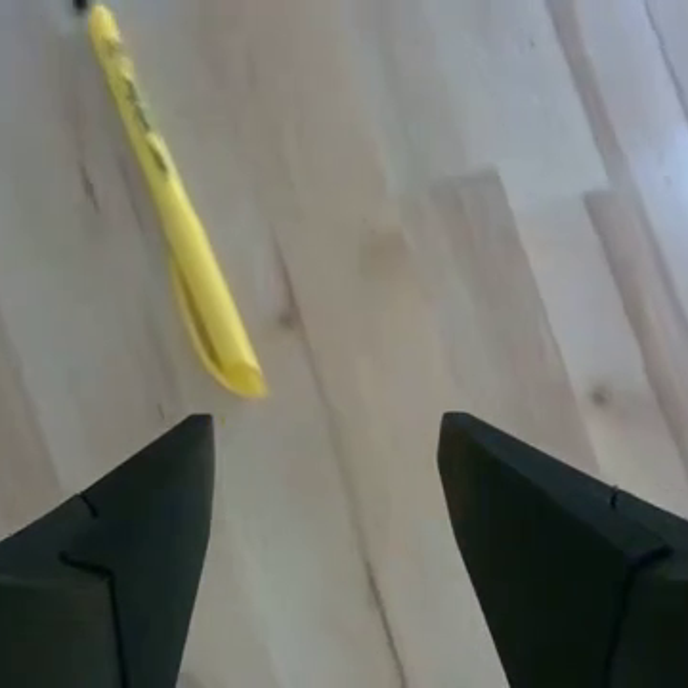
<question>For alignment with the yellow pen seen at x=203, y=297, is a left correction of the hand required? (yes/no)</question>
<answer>Yes.</answer>
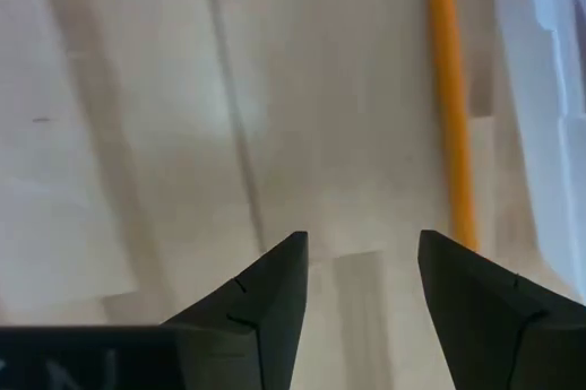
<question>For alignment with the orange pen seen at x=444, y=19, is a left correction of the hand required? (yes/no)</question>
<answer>No.</answer>
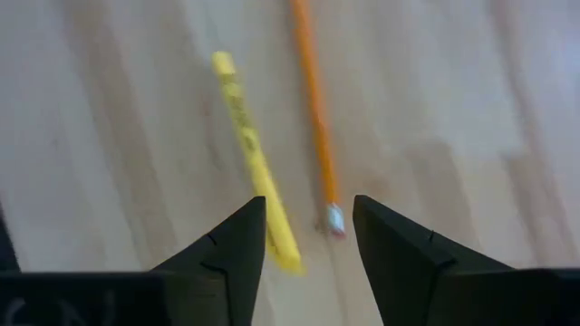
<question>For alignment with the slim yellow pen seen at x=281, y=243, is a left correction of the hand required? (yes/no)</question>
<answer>Yes.</answer>
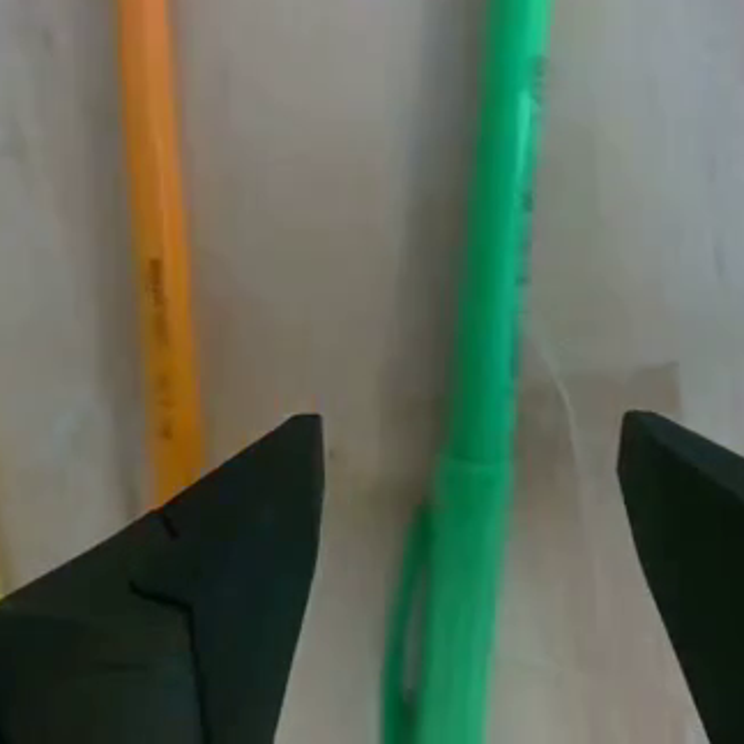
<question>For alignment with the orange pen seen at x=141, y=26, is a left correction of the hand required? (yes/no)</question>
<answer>Yes.</answer>
